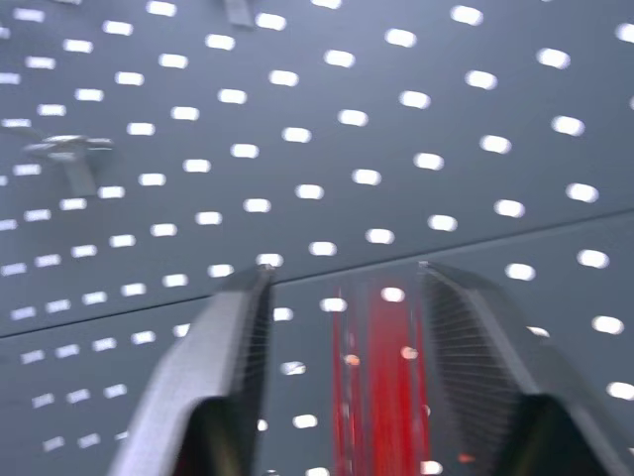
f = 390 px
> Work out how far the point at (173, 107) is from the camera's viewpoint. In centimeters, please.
~17.7 centimeters
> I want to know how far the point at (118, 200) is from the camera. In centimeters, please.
~18.3 centimeters
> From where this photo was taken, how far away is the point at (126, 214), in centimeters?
~18.2 centimeters
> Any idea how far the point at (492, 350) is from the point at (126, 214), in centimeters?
~17.0 centimeters
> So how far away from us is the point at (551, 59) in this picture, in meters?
~0.147 meters
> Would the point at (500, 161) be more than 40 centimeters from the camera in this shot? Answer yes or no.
no
